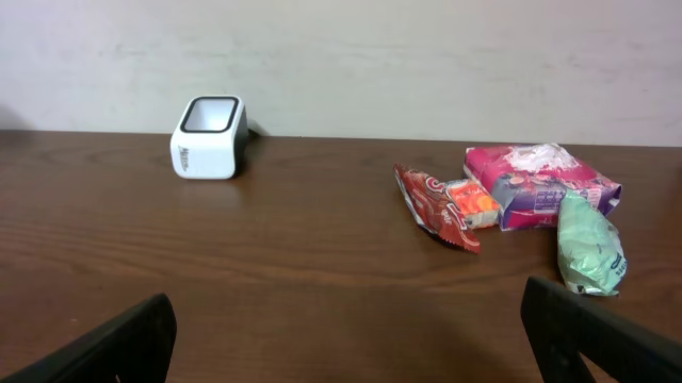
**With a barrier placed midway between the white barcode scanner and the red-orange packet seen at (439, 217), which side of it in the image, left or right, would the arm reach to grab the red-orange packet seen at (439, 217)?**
right

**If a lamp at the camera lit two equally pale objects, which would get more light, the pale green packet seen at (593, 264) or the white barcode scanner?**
the pale green packet

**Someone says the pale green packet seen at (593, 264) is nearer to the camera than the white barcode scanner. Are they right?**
yes

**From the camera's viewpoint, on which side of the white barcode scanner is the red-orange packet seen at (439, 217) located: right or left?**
right

